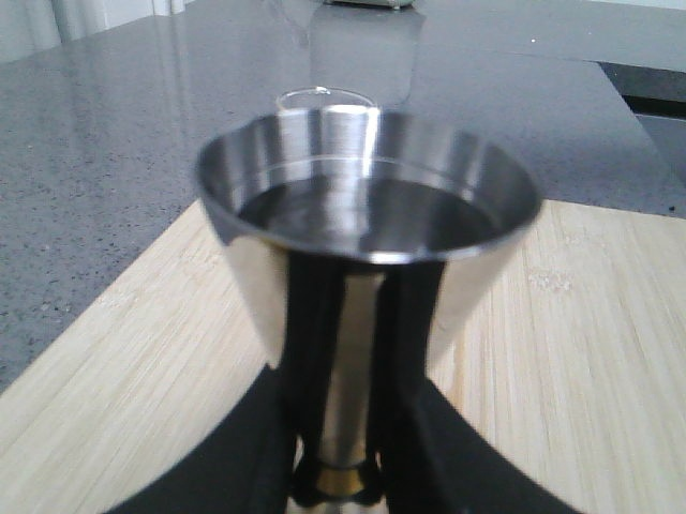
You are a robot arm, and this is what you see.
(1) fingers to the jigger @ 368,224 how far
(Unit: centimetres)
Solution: 4.1
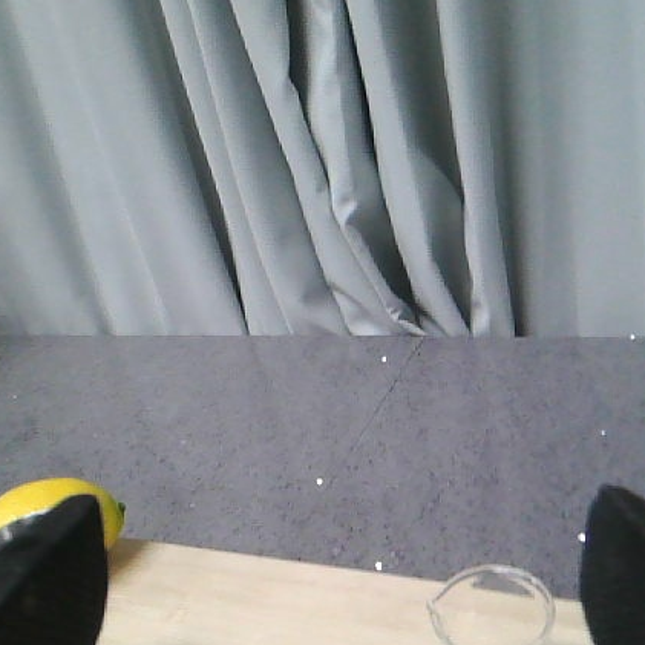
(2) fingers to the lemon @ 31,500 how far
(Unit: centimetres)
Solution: 38.3
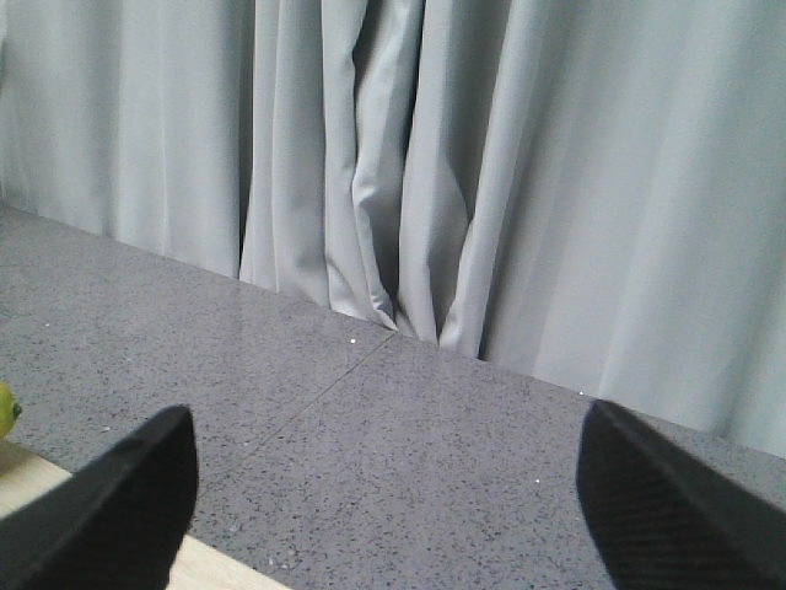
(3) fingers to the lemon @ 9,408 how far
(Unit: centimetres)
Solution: 30.1
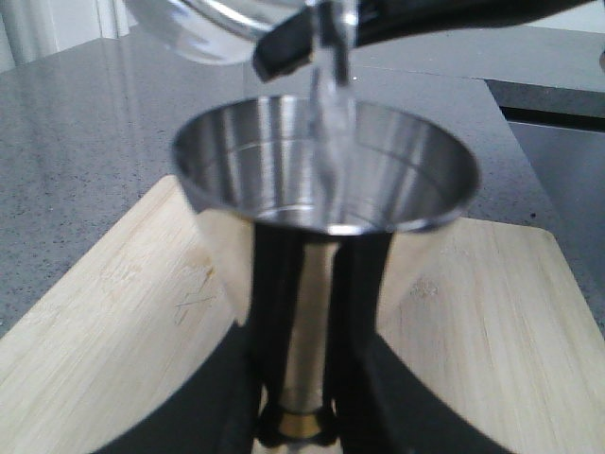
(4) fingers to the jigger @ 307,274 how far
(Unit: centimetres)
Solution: 6.3
